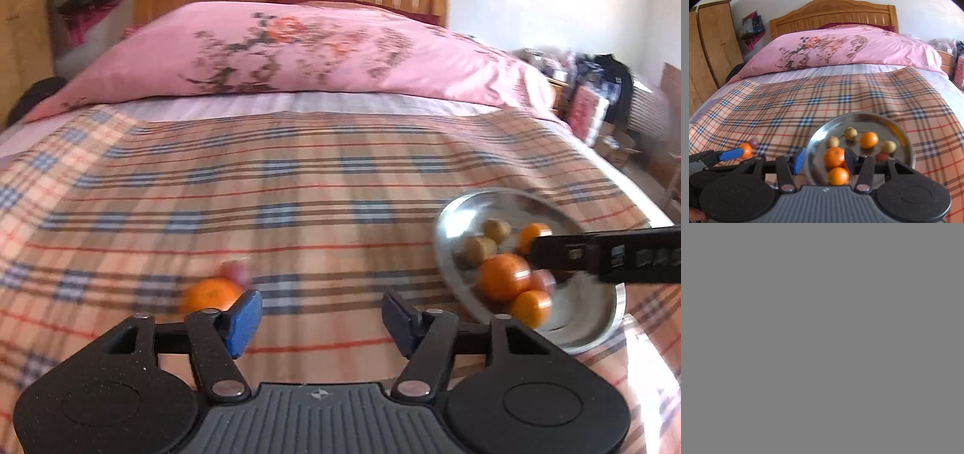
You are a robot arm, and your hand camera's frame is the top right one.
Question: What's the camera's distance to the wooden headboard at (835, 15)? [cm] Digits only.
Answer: 135.6

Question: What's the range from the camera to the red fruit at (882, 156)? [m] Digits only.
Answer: 0.216

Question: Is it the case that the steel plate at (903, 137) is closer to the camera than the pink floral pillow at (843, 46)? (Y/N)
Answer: Y

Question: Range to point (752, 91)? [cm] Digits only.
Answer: 62.9

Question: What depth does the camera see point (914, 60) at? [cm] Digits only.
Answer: 61.8

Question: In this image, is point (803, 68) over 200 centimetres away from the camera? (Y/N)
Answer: N

